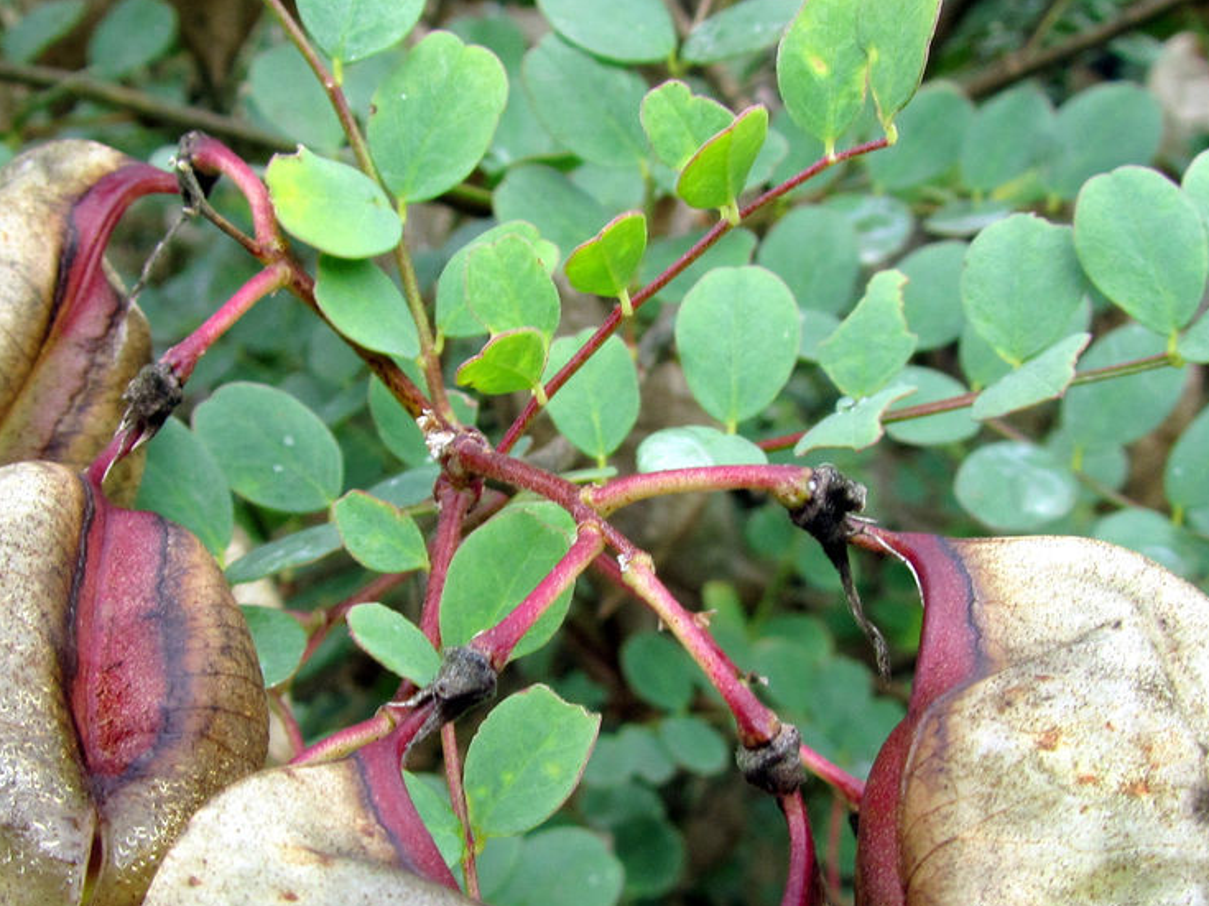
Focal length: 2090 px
How much jaw opening does the oval green leaf near (1142, 247) require? A rough figure will do. Tell me briefly.
Answer:
The span of the oval green leaf near (1142, 247) from edge to edge is 1 centimetre.
